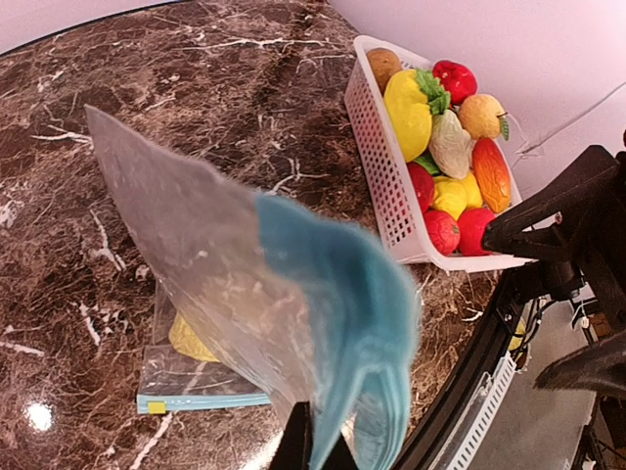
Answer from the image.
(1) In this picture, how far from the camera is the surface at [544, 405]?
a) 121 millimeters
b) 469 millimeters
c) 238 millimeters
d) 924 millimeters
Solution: b
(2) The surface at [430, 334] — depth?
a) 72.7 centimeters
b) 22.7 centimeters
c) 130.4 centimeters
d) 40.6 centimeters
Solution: d
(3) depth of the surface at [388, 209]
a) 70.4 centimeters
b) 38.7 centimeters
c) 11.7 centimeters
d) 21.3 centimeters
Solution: b
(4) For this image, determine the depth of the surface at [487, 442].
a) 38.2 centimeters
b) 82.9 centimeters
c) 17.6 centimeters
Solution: a
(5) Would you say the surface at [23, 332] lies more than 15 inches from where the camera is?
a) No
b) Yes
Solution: a
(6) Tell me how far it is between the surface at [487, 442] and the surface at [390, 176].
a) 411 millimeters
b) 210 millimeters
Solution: a
